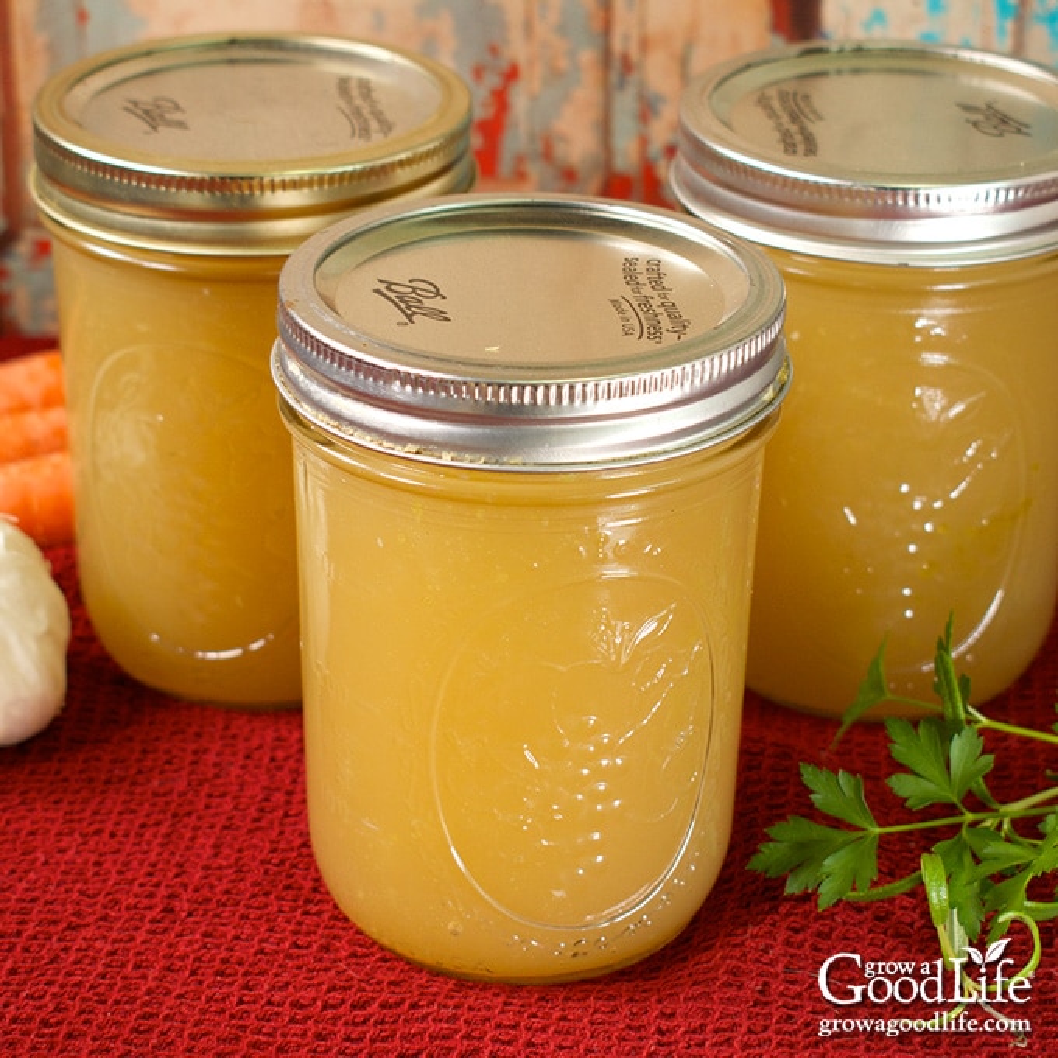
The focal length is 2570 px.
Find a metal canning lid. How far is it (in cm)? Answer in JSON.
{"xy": [529, 330], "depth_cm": 45.4}
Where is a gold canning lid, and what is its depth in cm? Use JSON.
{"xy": [243, 137], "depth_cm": 53.5}
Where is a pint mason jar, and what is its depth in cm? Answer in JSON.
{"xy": [528, 568], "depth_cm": 44.7}
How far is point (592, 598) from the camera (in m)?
0.451
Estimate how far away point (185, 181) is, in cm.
50.7
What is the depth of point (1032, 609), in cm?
57.3
